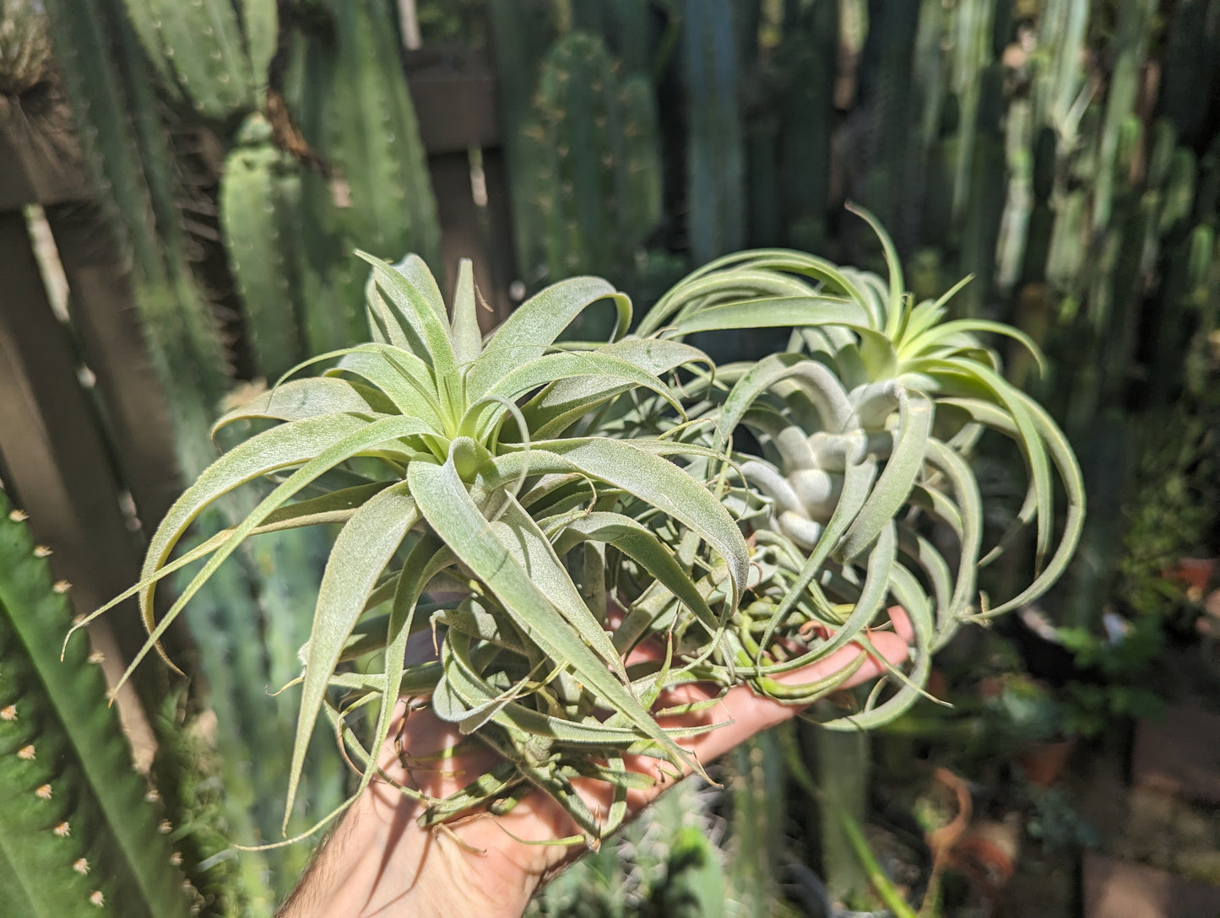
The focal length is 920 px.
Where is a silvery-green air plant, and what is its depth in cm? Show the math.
Position in the image: (621, 514)
Edge pixels: (131, 594), (1060, 447)
Span in the image = √((1060 - 131)² + (594 - 447)²) = 941 px
Physical span ≈ 24.0 cm
Depth = focal length · physical span / span in the image = 920 · 24.0 / 941 = 23.5 cm
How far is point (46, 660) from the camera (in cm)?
27.0
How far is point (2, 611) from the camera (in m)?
0.260
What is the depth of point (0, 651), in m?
0.250
